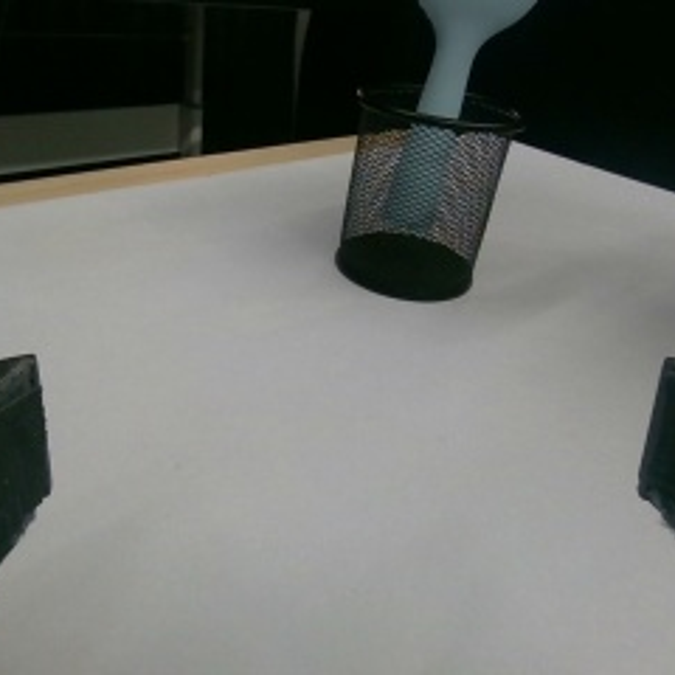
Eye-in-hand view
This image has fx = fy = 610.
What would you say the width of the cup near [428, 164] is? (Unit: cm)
7.6 cm
